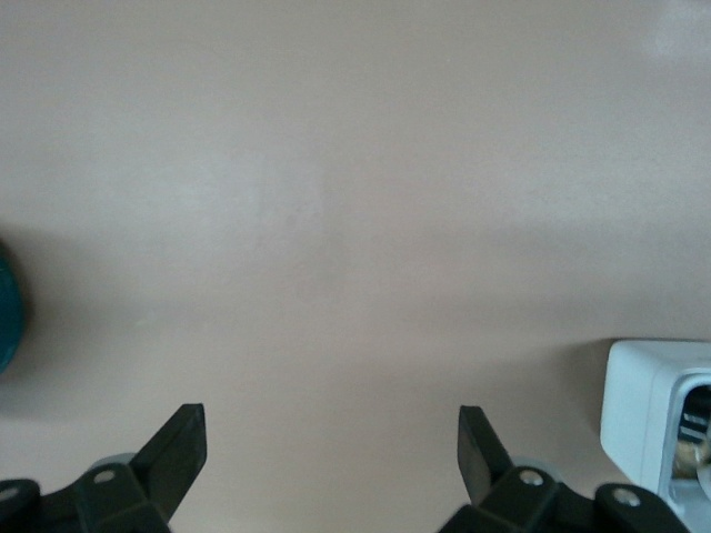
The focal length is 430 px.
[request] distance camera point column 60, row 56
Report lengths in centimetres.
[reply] 47.5 cm, roughly.
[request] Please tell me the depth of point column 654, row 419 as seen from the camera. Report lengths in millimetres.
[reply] About 404 mm.
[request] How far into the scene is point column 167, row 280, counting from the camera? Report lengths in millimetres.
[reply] The depth is 508 mm.
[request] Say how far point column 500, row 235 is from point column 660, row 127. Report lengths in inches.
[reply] Around 8.2 in.
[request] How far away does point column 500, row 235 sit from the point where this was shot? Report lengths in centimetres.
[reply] Roughly 49.0 cm from the viewpoint.
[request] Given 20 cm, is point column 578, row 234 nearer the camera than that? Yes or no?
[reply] no
